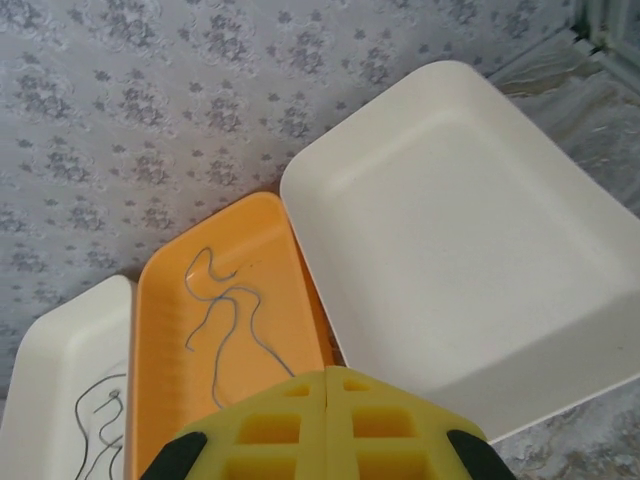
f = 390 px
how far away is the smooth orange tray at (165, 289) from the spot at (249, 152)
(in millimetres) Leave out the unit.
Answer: 234
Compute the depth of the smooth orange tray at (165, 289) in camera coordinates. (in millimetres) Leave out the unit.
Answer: 559
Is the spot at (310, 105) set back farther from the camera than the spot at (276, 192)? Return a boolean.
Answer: False
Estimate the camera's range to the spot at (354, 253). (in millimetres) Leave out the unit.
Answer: 474
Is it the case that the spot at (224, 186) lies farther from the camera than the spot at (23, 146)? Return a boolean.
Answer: True
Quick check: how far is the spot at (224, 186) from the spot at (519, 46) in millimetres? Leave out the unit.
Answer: 422
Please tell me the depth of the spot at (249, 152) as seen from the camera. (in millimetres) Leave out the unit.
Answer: 497
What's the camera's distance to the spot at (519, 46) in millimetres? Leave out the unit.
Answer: 491
